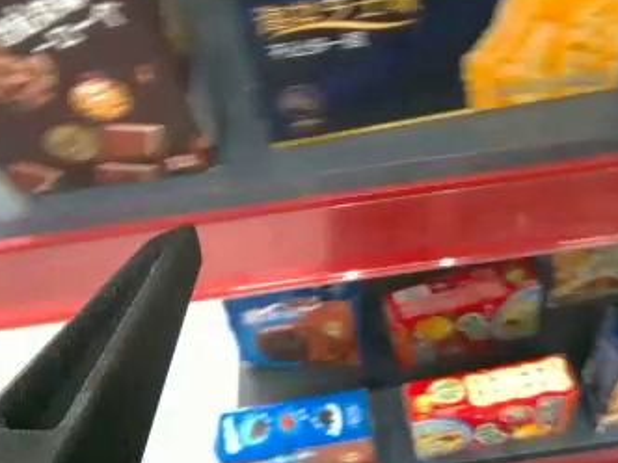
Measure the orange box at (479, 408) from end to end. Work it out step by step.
Physical size: about 14.1 cm
Endpoints: (412, 421), (578, 390)
Size in the image = sqrt((578 - 412)^2 + (421 - 390)^2) = 169 px
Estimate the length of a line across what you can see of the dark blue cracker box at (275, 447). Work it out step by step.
Physical size: about 12.7 cm
Endpoints: (219, 457), (371, 431)
Size in the image = sqrt((371 - 219)^2 + (457 - 431)^2) = 154 px
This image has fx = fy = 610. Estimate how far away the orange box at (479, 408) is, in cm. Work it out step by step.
Distance = focal length * physical size / size in the image = 610 * 14.1 / 169 = 50.9 cm
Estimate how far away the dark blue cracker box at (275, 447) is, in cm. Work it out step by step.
Distance = focal length * physical size / size in the image = 610 * 12.7 / 154 = 50.3 cm
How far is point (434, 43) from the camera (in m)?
0.227
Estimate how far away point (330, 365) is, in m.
0.616
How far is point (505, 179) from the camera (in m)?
0.239
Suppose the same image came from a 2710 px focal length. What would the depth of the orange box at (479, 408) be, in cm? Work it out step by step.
Distance = focal length * physical size / size in the image = 2710 * 14.1 / 169 = 226.1 cm
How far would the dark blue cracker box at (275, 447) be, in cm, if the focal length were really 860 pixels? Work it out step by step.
Distance = focal length * physical size / size in the image = 860 * 12.7 / 154 = 70.9 cm
